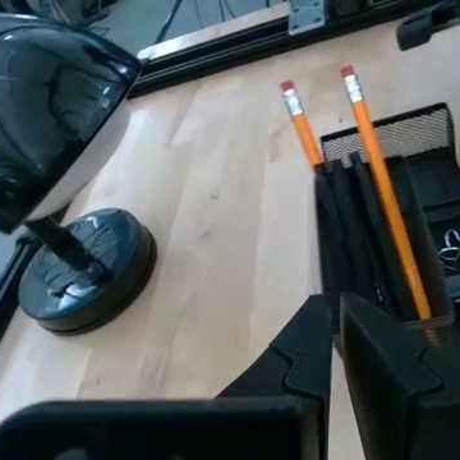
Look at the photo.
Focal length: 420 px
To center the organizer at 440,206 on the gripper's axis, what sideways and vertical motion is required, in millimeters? right 93 / down 25
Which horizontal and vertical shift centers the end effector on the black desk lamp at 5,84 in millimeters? left 154 / up 56
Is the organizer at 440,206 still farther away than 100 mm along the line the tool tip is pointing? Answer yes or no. yes
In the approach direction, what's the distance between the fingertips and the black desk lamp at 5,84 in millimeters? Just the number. 121
